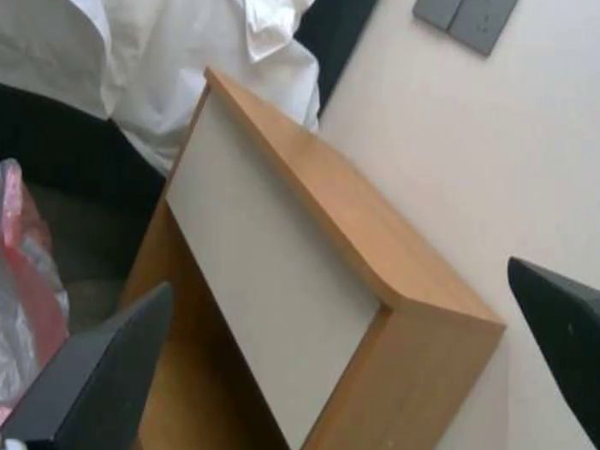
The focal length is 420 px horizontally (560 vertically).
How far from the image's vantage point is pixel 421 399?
500 mm

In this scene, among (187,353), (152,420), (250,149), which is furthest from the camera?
(187,353)

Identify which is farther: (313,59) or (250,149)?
(313,59)

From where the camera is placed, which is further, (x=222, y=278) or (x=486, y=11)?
(x=486, y=11)

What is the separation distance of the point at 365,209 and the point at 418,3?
1.311 ft

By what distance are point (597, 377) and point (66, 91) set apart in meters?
0.590

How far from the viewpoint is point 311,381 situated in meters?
0.406

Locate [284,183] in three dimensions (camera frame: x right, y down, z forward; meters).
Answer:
(-0.017, -0.034, 0.465)

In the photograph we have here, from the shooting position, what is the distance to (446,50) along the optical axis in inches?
29.06

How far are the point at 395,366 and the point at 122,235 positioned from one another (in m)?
0.651

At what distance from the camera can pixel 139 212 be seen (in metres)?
0.751

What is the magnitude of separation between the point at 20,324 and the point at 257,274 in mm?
256

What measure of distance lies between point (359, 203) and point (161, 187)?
0.374 m

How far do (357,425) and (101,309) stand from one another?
0.598 metres

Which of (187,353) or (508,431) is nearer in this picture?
(508,431)

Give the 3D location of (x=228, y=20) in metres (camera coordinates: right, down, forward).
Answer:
(-0.116, -0.248, 0.682)

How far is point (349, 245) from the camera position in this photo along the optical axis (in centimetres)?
37.6

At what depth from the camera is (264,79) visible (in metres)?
0.759

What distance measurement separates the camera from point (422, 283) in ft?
1.446

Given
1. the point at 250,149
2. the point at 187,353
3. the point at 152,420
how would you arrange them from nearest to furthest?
the point at 250,149 < the point at 152,420 < the point at 187,353

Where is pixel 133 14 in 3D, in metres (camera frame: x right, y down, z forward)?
(-0.192, -0.183, 0.489)

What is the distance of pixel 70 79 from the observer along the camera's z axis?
51.9cm

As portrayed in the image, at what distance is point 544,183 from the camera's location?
598 millimetres
